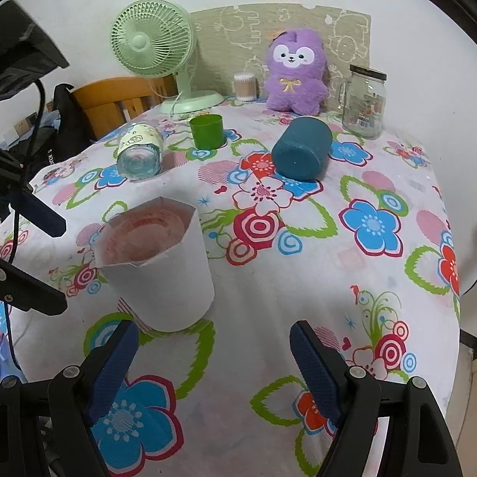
how wide would u say the white paper cup located at (162, 269) is
In millimeters, please. Number only. -> 60
From this vantage point, how far off is the teal cup located at (304, 154), in millimeters? Number only. -> 233
Guess how far the flowered counter located at (388, 326) is from the lens. In millimeters, please. Number only. -> 147
Measure how far the teal cup located at (304, 154) and the green cup located at (207, 131) are from each other. In millimeters, please. Number only. -> 160
